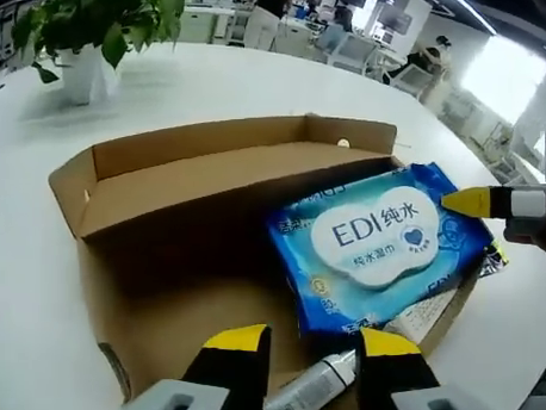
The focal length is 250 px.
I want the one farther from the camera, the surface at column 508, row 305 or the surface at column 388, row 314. the surface at column 508, row 305
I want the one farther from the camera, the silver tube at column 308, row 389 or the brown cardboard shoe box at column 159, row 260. the brown cardboard shoe box
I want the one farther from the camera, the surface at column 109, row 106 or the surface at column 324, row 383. the surface at column 109, row 106
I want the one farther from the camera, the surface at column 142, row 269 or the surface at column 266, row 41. the surface at column 266, row 41
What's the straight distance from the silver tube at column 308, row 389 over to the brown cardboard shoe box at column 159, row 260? roughly 0.137 metres
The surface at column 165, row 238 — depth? roughly 0.158 metres
